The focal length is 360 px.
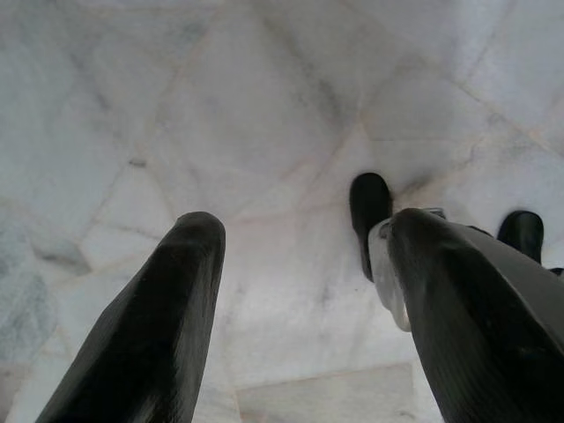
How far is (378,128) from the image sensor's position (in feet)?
2.04

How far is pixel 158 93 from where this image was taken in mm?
638

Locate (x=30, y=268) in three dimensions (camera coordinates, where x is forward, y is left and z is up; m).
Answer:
(0.696, 0.505, -0.111)

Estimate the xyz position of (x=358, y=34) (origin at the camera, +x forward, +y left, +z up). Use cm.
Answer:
(60.5, -12.1, 30.2)

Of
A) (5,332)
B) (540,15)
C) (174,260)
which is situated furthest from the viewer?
(5,332)

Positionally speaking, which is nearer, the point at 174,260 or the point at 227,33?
the point at 174,260

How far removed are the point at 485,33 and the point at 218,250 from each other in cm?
68.6

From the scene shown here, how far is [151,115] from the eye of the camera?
0.64 metres

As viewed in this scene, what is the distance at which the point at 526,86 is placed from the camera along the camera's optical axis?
0.60 metres

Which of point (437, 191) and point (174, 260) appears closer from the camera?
point (174, 260)

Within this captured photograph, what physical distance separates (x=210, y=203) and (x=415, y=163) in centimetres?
37.4

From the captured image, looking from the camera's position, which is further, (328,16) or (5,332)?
(5,332)

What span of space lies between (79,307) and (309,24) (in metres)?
0.69

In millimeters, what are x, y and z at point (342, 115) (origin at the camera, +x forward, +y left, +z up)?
(622, -97, 167)

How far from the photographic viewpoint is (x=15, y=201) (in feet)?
2.23

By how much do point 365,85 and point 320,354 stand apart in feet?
1.64

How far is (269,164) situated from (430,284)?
57.6 centimetres

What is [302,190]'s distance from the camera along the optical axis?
64.3cm

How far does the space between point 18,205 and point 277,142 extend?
20.21 inches

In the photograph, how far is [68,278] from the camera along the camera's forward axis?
0.70 metres

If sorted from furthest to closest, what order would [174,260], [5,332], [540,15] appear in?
[5,332] > [540,15] > [174,260]

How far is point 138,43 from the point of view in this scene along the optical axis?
2.067 feet

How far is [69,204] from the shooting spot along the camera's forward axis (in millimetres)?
675
